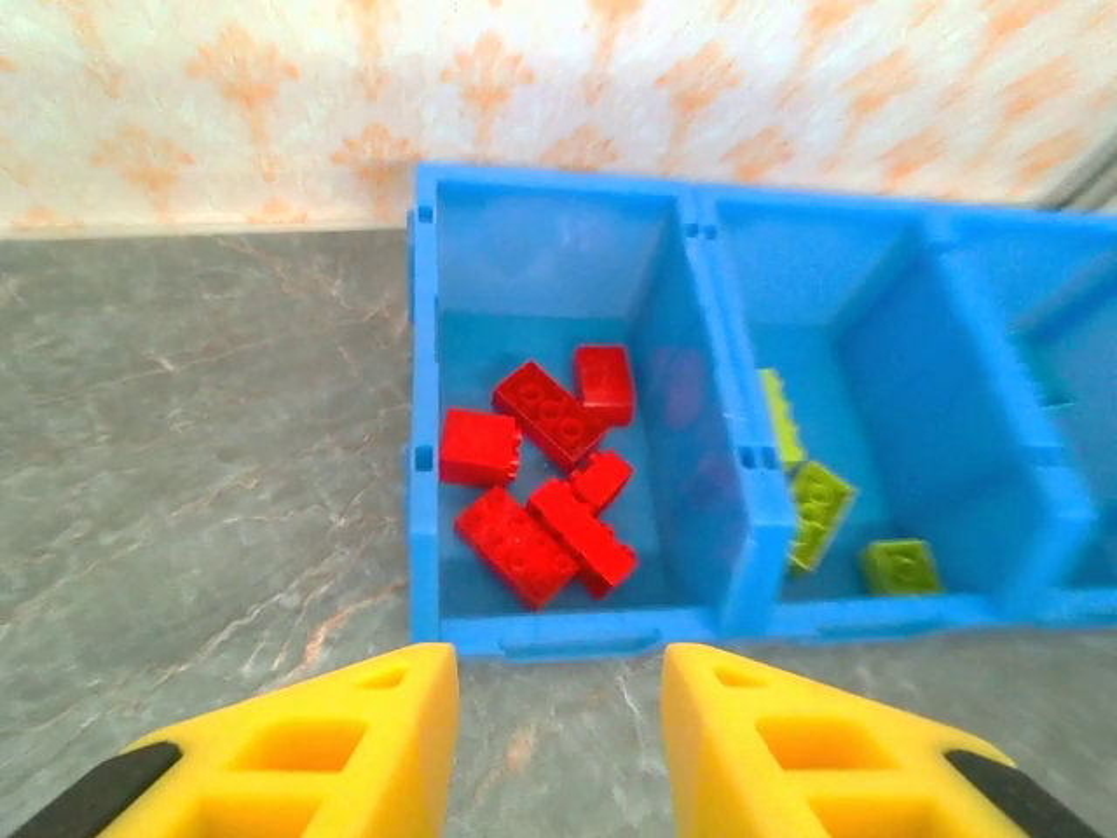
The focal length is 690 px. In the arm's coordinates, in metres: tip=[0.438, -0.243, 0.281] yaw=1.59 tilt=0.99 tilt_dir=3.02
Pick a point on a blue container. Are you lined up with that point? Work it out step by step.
Blue container: pixel (939, 339)
Where the gripper would land if lowered vertically: (446, 773)
Gap right in the picture ≈ 0.258 m
Gap up in the picture ≈ 0.218 m
Picture right, in the arm's axes = (cos(yaw), sin(yaw)) = (cos(1.59), sin(1.59)) = (-0.019, 1.000)
Picture up, in the arm's axes = (-sin(yaw), cos(yaw)) = (-1.000, -0.019)
Move = gap right · picture right + gap up · picture up = 0.258 · (-0.019, 1.000) + 0.218 · (-1.000, -0.019) = (-0.223, 0.254) m
New position = tip + move = (0.438, -0.243) + (-0.223, 0.254) = (0.215, 0.011) m
Length of the move = √((-0.223)² + 0.254²) = 0.338 m
Lined up (within 0.02 m)? 0.338 ≥ 0.02, so no
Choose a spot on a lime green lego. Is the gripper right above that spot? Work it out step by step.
Lime green lego: pixel (897, 566)
Where the gripper would land if lowered vertically: (446, 773)
Gap right in the picture ≈ 0.246 m
Gap up in the picture ≈ 0.105 m
Picture right, in the arm's axes = (cos(yaw), sin(yaw)) = (cos(1.59), sin(1.59)) = (-0.019, 1.000)
Picture up, in the arm's axes = (-sin(yaw), cos(yaw)) = (-1.000, -0.019)
Move = gap right · picture right + gap up · picture up = 0.246 · (-0.019, 1.000) + 0.105 · (-1.000, -0.019) = (-0.110, 0.244) m
New position = tip + move = (0.438, -0.243) + (-0.110, 0.244) = (0.328, 0.001) m
Length of the move = √((-0.110)² + 0.244²) = 0.268 m
Lined up (within 0.02 m)? 0.268 ≥ 0.02, so no
